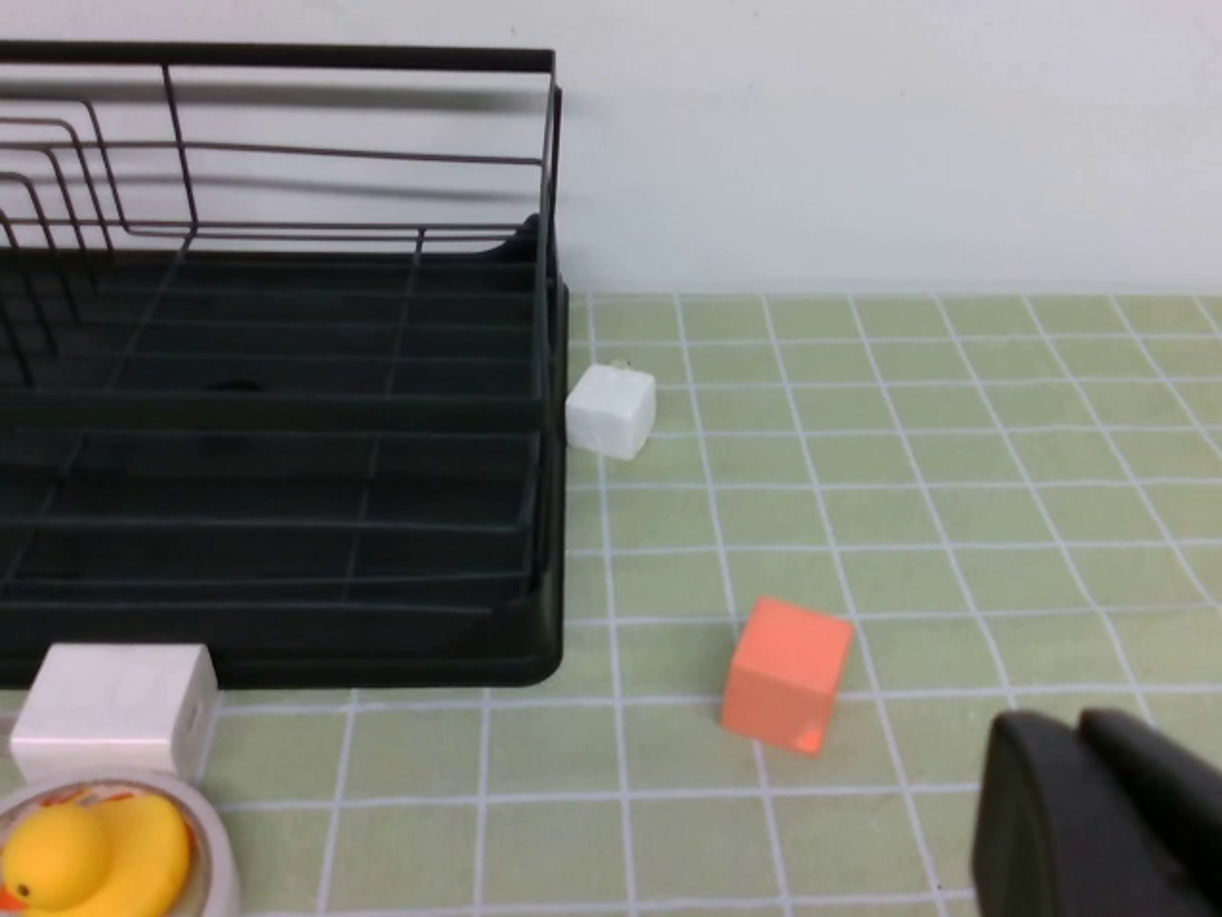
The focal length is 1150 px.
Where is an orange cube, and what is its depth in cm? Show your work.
Position in the image: (787, 675)
Edges: (767, 742), (803, 607)
Span in pixels = √((803 − 767)² + (742 − 607)²) = 140 px
True span ≈ 4.9 cm
Distance from the camera = focal length × true span ÷ span in pixels = 1150 × 4.9 ÷ 140 = 40.2 cm
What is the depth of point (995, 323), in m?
0.641
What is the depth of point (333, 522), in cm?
44.7
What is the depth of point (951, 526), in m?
0.510
